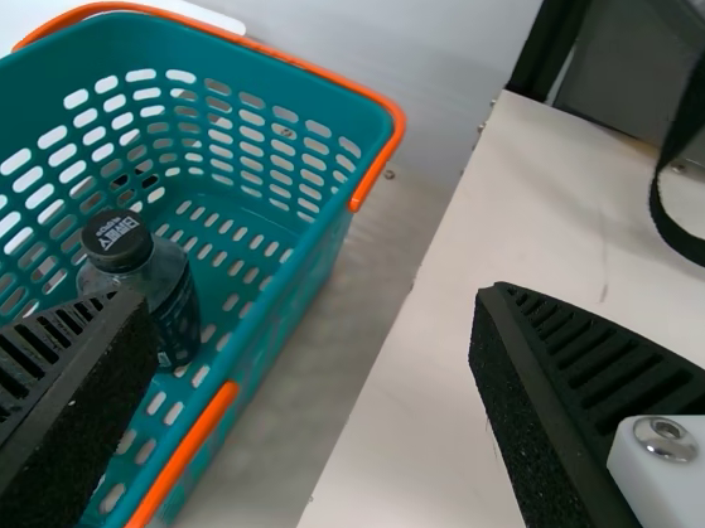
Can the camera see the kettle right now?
No.
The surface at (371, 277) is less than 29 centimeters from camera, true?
No.
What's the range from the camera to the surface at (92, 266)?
31.6 centimeters.
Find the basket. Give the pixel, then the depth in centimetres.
(194, 56), 41.5 centimeters
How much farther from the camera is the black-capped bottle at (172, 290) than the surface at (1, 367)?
25.4 centimeters.
